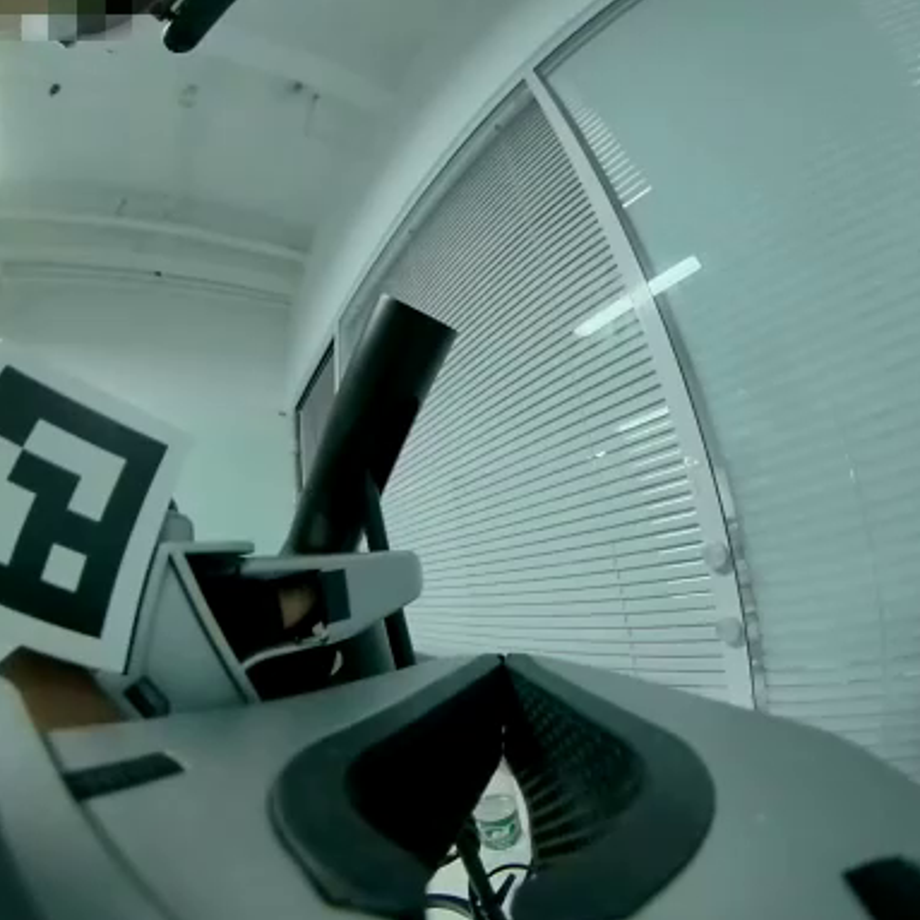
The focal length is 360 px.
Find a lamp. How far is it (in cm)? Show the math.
Pixel: (366, 431)
Edge pixels: (328, 418), (400, 452)
Size in the image = sqrt((400 - 328)^2 + (452 - 418)^2) = 80 px
Actual size: about 4.3 cm
Depth = focal length * actual size / size in the image = 360 * 4.3 / 80 = 19.4 cm
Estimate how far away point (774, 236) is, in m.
0.35
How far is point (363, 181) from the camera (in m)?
1.39
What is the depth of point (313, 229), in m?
1.99
